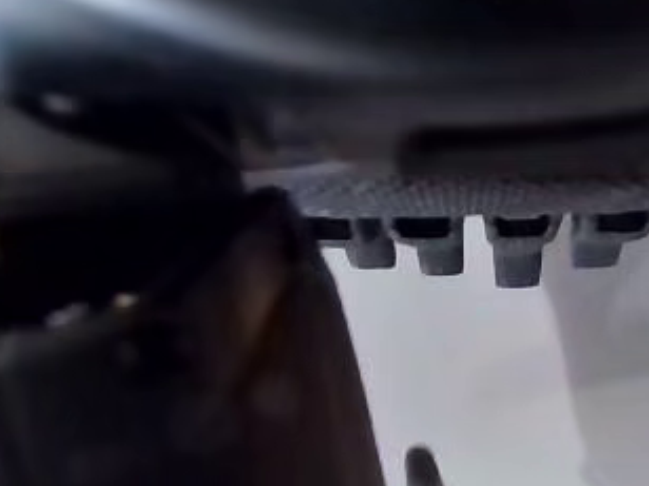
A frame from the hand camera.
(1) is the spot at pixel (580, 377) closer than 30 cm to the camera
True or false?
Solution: False.
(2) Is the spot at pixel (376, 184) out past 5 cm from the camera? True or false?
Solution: True.
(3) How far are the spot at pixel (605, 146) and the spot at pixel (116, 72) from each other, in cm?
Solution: About 4.4 cm.
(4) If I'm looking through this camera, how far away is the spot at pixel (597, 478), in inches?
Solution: About 27.8 in.
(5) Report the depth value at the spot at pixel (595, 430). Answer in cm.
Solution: About 70.1 cm.
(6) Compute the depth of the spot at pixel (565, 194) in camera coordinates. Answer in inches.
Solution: About 2.9 in.
